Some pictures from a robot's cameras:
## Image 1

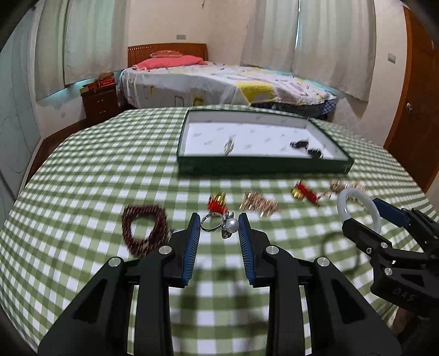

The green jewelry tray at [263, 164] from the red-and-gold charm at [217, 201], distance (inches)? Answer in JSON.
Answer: {"result_in": 3.7}
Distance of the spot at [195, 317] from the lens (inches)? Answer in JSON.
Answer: {"result_in": 4.2}
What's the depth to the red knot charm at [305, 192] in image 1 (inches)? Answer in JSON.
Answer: {"result_in": 8.7}
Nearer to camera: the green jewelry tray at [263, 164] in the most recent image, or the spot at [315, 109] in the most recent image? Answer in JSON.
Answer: {"result": "green jewelry tray at [263, 164] in the most recent image"}
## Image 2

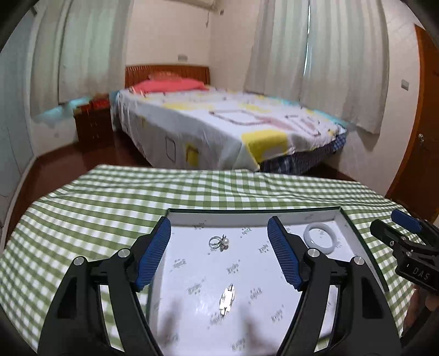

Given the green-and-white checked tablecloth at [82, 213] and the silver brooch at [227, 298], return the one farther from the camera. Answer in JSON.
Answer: {"result": "green-and-white checked tablecloth"}
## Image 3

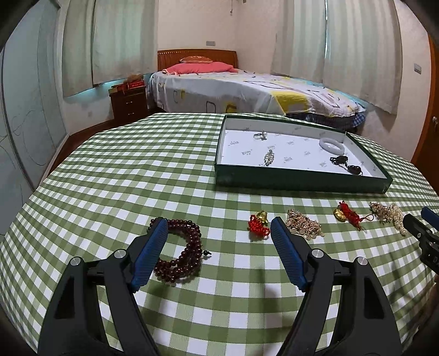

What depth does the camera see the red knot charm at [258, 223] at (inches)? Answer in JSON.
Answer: {"result_in": 6.5}
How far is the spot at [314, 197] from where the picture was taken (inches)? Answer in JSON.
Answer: {"result_in": 8.2}
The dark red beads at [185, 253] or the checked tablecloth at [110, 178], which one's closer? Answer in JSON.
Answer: {"result": "dark red beads"}
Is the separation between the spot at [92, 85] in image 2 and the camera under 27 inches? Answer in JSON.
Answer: {"result": false}
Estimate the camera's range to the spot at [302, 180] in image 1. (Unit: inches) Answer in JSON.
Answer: {"result_in": 10.0}
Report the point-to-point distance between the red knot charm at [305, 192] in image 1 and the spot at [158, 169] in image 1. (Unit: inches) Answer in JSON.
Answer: {"result_in": 8.8}
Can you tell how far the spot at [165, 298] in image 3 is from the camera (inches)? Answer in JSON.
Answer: {"result_in": 4.3}
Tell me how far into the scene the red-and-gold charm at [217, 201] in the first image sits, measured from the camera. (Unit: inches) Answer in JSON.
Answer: {"result_in": 7.9}
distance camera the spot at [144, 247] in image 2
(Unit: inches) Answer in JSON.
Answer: {"result_in": 3.0}
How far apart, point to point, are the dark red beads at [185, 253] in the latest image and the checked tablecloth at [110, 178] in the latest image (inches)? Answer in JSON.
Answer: {"result_in": 7.6}
